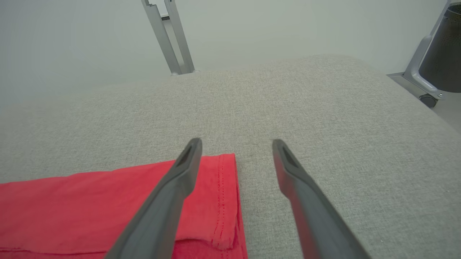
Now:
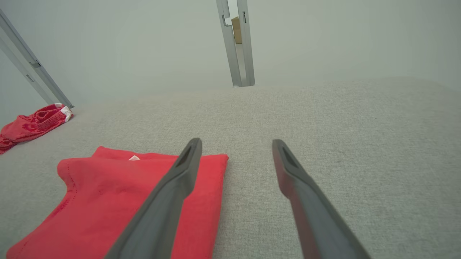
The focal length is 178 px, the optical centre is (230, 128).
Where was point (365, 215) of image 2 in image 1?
[269, 210]
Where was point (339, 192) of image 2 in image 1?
[247, 188]
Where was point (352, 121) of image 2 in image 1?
[270, 106]
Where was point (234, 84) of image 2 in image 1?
[172, 71]
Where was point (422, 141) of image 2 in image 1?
[331, 120]
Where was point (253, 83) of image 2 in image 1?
[192, 69]
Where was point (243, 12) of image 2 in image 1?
out of view
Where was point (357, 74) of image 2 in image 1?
[292, 51]
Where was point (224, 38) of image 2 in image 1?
[149, 18]
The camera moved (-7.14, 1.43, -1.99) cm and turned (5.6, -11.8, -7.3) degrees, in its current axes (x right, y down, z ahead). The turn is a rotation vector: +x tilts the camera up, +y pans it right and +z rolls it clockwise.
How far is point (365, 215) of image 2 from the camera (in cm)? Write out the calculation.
Same point in image 1: (269, 210)
Lens distortion: small
Without the rotation = (269, 210) rotated by (-5.6, 11.8, 7.3) degrees = (300, 246)
Shift in x = 300 - 365 = -65 px
Pixels from centre = 300 - 230 = 70 px
Depth = (focal length * move right - pixels from centre * move ahead) / shift = (178 * (-7.14) - 70 * (-1.99)) / (-65) = (-1270.92 - (-139.3)) / (-65) = -1131.62 / (-65) = 17.4 cm
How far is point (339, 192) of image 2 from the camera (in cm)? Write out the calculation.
Same point in image 1: (247, 188)
Lens distortion: small
Without the rotation = (247, 188) rotated by (-5.6, 11.8, 7.3) degrees = (277, 215)
Shift in x = 277 - 339 = -62 px
Pixels from centre = 277 - 230 = 47 px
Depth = (focal length * move right - pixels from centre * move ahead) / shift = (178 * (-7.14) - 47 * (-1.99)) / (-62) = (-1270.92 - (-93.53)) / (-62) = -1177.39 / (-62) = 19.0 cm
